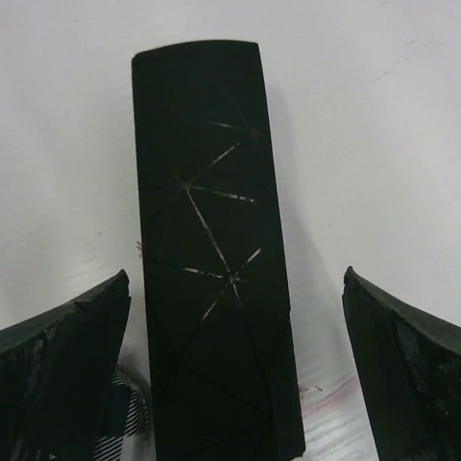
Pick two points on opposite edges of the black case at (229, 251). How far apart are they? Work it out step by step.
True size ≈ 5.0 cm
Endpoints: (143, 261), (284, 246)
Apparent size = sqrt((284 - 143)^2 + (261 - 246)^2) = 142 px
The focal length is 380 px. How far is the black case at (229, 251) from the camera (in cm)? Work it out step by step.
Depth = focal length * true size / apparent size = 380 * 5.0 / 142 = 13.4 cm
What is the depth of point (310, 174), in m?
0.180
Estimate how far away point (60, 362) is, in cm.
9.4
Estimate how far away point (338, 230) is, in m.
0.177
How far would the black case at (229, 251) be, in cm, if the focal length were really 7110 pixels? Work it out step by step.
Depth = focal length * true size / apparent size = 7110 * 5.0 / 142 = 250.4 cm
